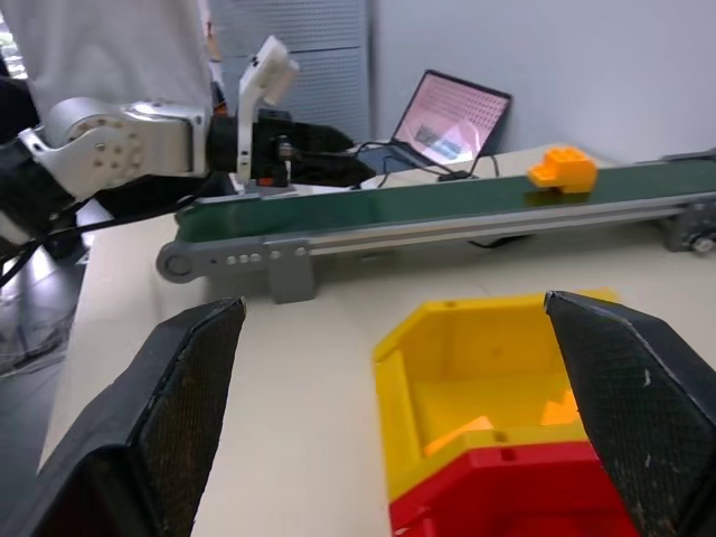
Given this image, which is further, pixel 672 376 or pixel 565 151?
pixel 565 151

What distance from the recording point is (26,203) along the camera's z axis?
12.08 inches

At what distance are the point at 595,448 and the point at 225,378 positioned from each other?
2.84 inches

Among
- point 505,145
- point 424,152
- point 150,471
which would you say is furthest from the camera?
point 424,152

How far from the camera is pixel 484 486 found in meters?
0.203

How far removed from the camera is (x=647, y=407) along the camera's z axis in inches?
2.67

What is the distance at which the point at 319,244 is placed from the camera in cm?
40.4

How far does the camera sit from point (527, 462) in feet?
0.647

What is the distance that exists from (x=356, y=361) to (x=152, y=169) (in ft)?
0.736

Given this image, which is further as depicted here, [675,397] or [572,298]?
[572,298]

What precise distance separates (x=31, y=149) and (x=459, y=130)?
0.951m

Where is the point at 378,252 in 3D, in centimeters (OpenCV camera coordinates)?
(3.0, -1.9, 49.9)

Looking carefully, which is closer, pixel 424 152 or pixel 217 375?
pixel 217 375

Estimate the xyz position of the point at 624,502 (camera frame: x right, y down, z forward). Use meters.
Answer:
(0.046, 0.039, 0.073)

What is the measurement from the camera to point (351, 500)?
272 millimetres

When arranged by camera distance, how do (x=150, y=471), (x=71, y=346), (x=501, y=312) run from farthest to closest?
(x=71, y=346), (x=501, y=312), (x=150, y=471)

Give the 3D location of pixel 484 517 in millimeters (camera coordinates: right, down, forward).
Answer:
(66, 124, 218)

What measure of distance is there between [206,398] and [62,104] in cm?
33.2

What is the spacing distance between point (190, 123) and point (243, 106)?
1.75 inches

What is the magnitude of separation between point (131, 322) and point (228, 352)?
1.251 feet

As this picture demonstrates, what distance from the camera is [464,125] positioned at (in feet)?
3.494

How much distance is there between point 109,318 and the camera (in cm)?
43.1

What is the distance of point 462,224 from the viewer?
16.49 inches
